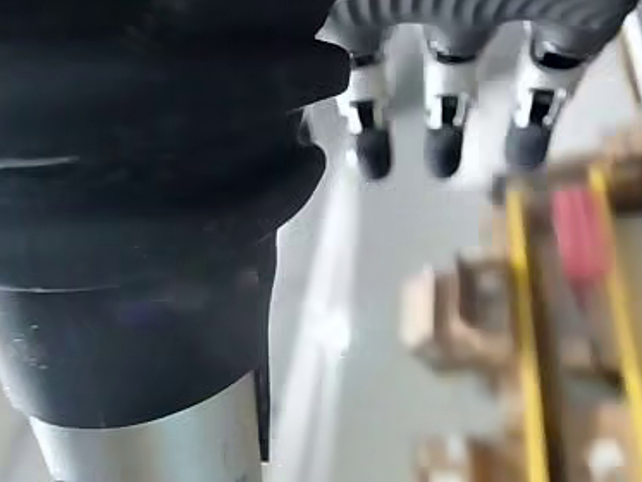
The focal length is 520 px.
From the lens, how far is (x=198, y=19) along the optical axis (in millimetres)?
52

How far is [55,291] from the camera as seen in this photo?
0.218 feet

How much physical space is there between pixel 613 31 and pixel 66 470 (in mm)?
126

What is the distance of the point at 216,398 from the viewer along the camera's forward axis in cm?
8.6

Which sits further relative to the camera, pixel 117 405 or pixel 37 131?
pixel 117 405

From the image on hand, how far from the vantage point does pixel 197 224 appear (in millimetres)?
65

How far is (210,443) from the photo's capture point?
0.090m

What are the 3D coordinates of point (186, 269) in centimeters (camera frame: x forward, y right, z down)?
(6.9, -1.7, 0.4)

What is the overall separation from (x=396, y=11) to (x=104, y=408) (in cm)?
8.2

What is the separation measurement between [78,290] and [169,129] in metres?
0.024

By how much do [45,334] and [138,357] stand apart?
0.039ft

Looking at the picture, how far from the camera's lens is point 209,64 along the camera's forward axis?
0.055 m

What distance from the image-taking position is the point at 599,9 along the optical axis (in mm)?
89

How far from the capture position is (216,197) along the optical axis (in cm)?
6.6

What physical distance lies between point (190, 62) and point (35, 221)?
0.083 feet

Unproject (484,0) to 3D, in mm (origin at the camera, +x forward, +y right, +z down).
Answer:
(88, 29, -42)

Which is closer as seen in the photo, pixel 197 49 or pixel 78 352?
pixel 197 49

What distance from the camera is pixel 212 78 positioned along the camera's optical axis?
0.056 m

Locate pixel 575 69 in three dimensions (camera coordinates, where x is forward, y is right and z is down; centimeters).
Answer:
(13.2, 6.8, -4.5)

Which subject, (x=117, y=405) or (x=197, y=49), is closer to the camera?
(x=197, y=49)
